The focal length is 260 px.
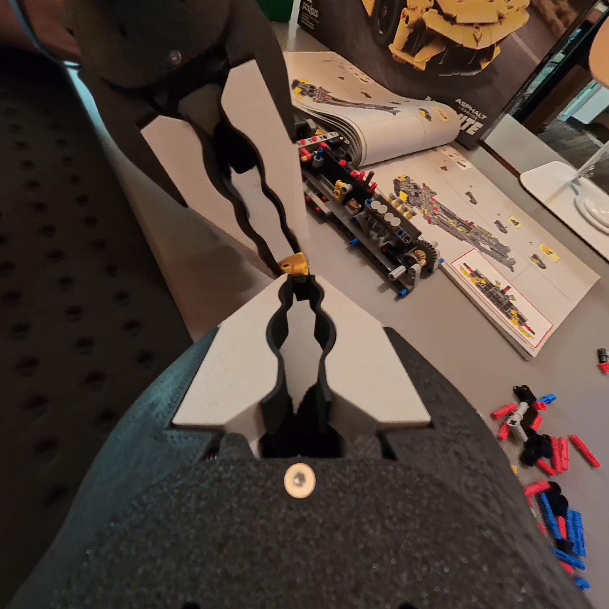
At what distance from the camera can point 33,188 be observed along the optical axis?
0.174 meters

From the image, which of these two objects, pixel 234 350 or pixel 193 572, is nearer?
pixel 193 572

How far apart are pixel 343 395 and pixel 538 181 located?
51.2 centimetres

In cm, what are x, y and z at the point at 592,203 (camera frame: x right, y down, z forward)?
(42.8, -15.0, 37.9)

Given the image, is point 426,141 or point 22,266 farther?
point 426,141

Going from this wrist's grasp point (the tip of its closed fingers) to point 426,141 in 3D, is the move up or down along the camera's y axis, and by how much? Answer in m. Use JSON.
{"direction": "up", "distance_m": 0.195}

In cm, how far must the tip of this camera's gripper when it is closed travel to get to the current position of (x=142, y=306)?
10.0

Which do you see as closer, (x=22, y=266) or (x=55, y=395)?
(x=55, y=395)

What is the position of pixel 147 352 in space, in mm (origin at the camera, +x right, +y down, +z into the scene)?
(-89, 27, 145)

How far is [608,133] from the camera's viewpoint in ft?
8.017

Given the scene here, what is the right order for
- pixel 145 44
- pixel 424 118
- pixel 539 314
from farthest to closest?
pixel 424 118 → pixel 539 314 → pixel 145 44

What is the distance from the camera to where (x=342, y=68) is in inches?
16.38

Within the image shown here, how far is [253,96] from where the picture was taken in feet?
0.414

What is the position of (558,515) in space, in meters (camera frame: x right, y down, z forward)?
(0.170, 0.142, 0.171)

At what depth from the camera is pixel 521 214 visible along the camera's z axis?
1.097 feet

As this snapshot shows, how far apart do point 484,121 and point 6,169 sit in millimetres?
519

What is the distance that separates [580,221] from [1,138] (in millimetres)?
631

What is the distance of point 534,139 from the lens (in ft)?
1.522

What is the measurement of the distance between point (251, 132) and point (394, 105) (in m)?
0.306

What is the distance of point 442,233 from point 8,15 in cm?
40.5

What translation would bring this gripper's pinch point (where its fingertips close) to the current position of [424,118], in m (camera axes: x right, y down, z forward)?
(0.152, -0.220, 0.171)

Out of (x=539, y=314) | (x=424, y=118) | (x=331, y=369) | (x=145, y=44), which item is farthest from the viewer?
(x=424, y=118)

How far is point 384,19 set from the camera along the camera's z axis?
37.1 centimetres

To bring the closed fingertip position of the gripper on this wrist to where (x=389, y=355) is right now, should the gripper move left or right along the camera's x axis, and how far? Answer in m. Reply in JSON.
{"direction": "right", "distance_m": 0.028}

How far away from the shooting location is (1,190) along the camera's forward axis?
0.168 metres

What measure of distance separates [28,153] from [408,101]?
444 millimetres

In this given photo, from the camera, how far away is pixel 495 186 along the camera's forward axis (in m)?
0.358
